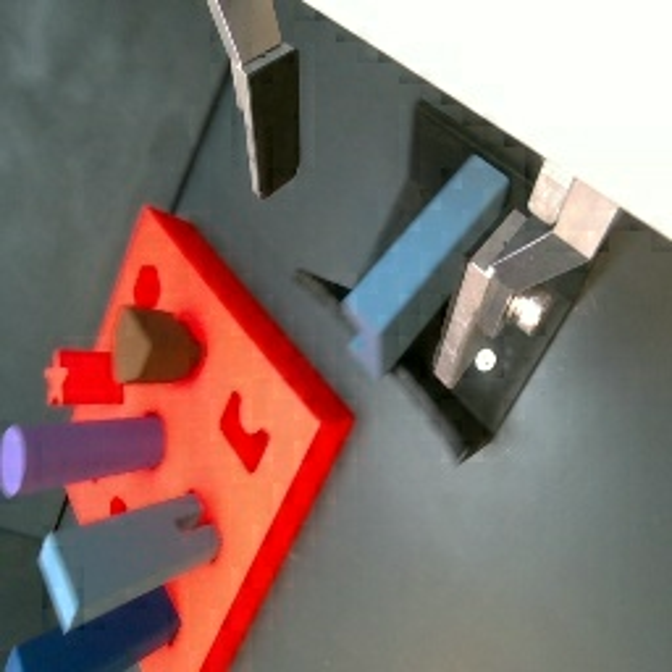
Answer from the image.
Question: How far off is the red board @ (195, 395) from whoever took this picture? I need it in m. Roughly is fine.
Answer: approx. 0.31 m

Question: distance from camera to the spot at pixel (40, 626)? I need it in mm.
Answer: approx. 442 mm

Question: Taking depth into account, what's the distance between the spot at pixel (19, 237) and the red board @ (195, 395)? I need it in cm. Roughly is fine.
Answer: approx. 24 cm

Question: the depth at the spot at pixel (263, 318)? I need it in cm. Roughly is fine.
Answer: approx. 33 cm

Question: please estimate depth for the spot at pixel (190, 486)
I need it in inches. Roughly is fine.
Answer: approx. 12 in

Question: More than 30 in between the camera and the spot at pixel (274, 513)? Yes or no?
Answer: no

